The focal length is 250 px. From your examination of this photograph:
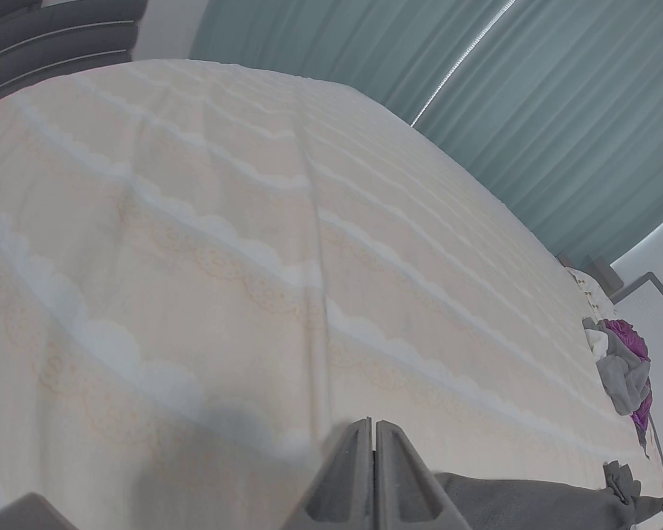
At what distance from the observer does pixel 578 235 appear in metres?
1.185

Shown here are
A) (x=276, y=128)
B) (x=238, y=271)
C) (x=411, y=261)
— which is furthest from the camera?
(x=276, y=128)

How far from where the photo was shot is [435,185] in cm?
42.7

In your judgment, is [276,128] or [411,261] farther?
[276,128]

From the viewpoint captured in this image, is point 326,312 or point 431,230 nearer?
point 326,312

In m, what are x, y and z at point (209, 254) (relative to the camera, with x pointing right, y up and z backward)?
(-0.062, 0.007, -0.123)

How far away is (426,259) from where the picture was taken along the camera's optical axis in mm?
221

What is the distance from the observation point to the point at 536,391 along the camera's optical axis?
16.7 cm

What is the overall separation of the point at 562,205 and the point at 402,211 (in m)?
1.652

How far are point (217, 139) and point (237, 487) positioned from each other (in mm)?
240

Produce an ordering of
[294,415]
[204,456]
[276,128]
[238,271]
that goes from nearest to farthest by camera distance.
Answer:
[204,456] → [294,415] → [238,271] → [276,128]

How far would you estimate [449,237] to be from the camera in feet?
0.941

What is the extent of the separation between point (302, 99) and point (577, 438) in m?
0.657

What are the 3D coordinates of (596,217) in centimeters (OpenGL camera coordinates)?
(171.2, 40.5, -105.8)

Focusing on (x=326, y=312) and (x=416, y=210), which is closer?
(x=326, y=312)

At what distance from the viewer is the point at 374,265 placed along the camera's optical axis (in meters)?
0.177

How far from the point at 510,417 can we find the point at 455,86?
153.6 centimetres

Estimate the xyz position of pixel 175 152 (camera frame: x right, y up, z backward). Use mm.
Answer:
(-118, 87, -169)

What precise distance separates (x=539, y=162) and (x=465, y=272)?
1475mm

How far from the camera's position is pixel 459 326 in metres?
0.177

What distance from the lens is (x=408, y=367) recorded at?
5.06 inches

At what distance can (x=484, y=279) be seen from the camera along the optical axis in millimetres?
261

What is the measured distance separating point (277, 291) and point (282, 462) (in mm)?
78
